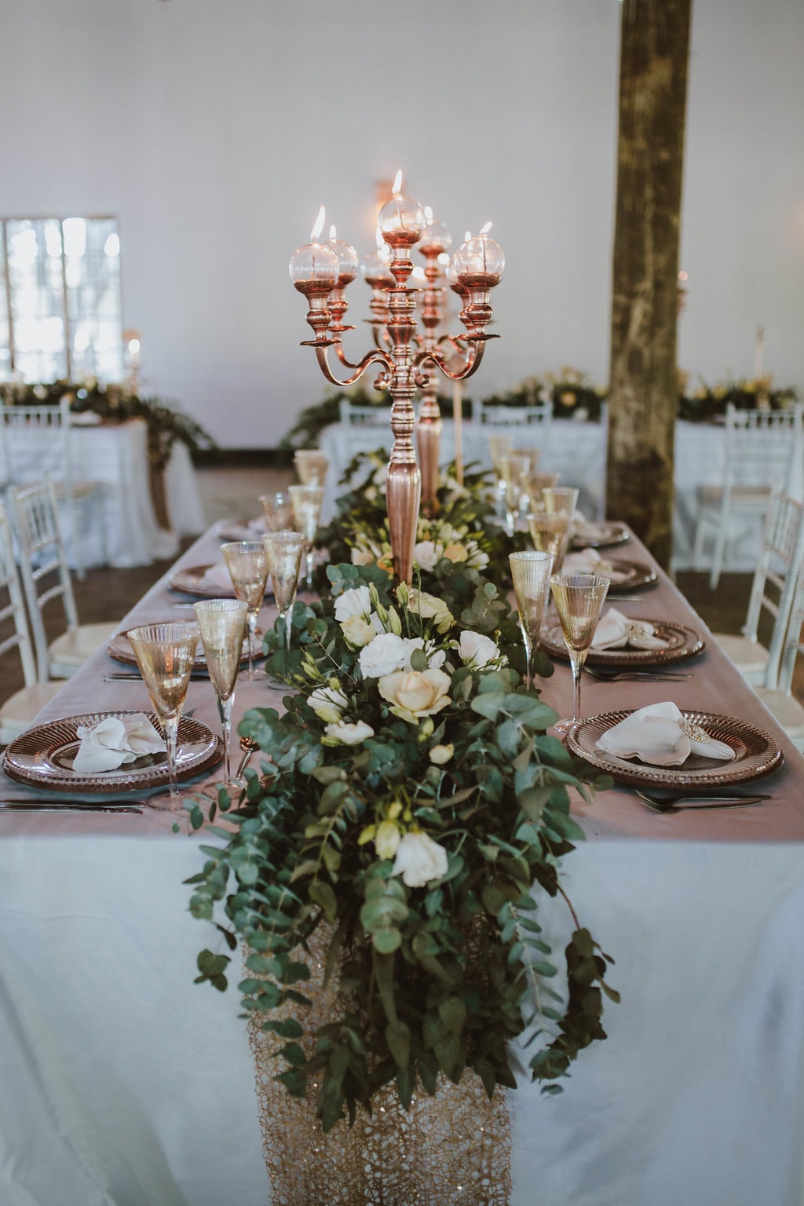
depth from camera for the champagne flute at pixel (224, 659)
Its depth is about 2.37 meters.

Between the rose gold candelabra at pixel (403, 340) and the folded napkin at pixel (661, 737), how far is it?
Somewhere around 0.84 meters.

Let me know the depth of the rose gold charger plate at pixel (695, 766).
The depth is 2.51 meters.

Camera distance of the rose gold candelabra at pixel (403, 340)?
Approximately 2.86 meters.

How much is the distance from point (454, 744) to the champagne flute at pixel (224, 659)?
I'd say 0.38 meters.

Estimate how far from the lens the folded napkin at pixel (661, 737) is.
2.55 meters, roughly.

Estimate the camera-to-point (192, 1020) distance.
The depth is 2.36 meters.

